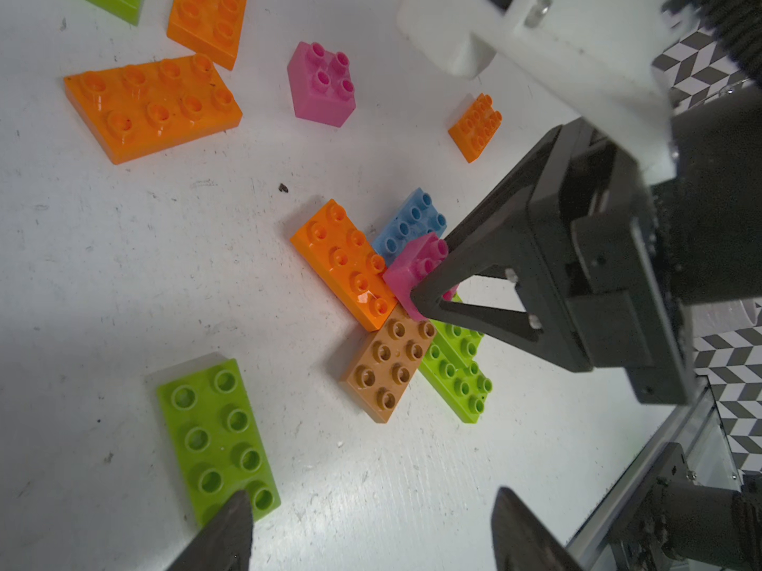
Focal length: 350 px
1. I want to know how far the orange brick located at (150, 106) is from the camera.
The orange brick located at (150, 106) sits about 151mm away.
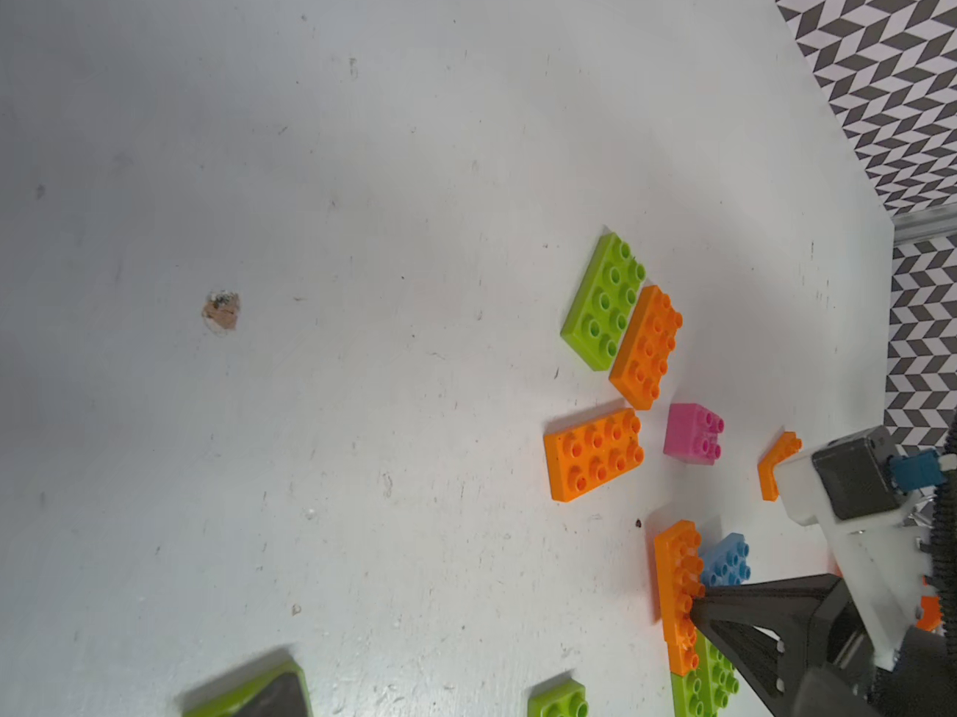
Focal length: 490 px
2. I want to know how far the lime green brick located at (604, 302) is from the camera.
The lime green brick located at (604, 302) sits about 261mm away.
